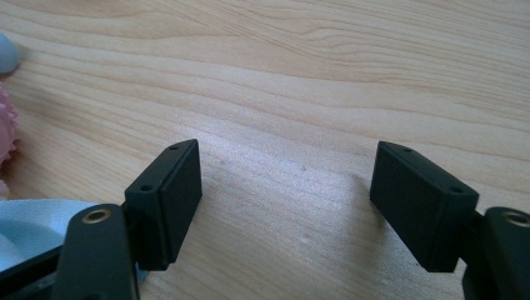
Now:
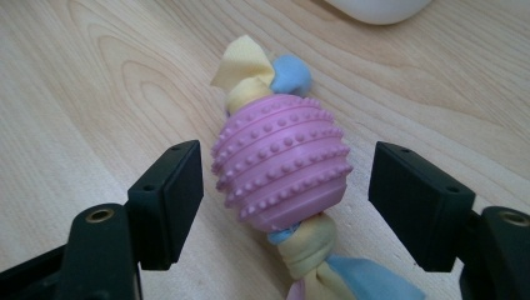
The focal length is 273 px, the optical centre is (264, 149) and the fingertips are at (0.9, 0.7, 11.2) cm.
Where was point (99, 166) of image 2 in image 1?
out of view
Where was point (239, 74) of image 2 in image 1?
out of view
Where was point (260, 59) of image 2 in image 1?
out of view
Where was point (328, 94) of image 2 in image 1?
[50, 58]
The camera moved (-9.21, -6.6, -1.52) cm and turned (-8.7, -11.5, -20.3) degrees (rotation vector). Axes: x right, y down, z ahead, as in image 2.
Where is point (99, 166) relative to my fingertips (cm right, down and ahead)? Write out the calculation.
Match in image 1: out of view, so can't triangulate
Estimated depth ≈ 14.9 cm
Right of the camera = (x - centre x) · depth / focal length = (99 - 264) · 14.9 / 273 = -9.0 cm
Down from the camera = (y - centre y) · depth / focal length = (166 - 149) · 14.9 / 273 = 0.9 cm
Offset = (right, down, depth) - fingertips = (-9.0, 0.9, 14.9) - (0.9, 0.7, 11.2) = (-9.9, 0.2, 3.7) cm
Between the fingers? no
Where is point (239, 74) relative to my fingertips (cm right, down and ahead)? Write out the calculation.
Match in image 1: out of view, so can't triangulate
Estimated depth ≈ 12.7 cm
Right of the camera = (x - centre x) · depth / focal length = (239 - 264) · 12.7 / 273 = -1.2 cm
Down from the camera = (y - centre y) · depth / focal length = (74 - 149) · 12.7 / 273 = -3.5 cm
Offset = (right, down, depth) - fingertips = (-1.2, -3.5, 12.7) - (0.9, 0.7, 11.2) = (-2.1, -4.2, 1.5) cm
Between the fingers? no
